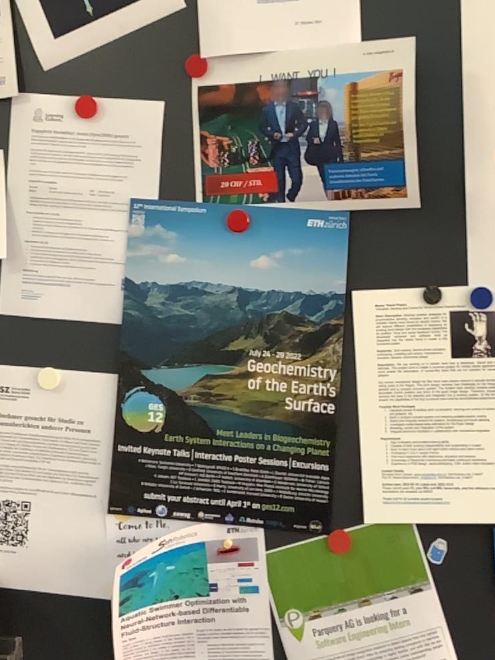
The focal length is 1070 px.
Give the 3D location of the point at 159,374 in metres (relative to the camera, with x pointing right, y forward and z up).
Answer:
(-0.12, 1.42, -0.06)

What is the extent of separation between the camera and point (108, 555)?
1.44 metres

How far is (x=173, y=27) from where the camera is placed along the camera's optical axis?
4.52 feet

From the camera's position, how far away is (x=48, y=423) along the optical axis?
1.45 metres

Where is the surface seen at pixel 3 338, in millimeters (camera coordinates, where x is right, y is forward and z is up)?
(-327, 1458, -11)

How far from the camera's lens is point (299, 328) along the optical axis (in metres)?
1.37

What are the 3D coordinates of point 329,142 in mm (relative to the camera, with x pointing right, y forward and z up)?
(103, 1320, 233)

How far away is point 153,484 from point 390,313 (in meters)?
0.38

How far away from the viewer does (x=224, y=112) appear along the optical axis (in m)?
1.37

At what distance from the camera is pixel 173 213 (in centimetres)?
140

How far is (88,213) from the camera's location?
1.42 m

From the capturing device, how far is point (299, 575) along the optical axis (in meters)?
1.39

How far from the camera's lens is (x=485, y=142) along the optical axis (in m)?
1.31
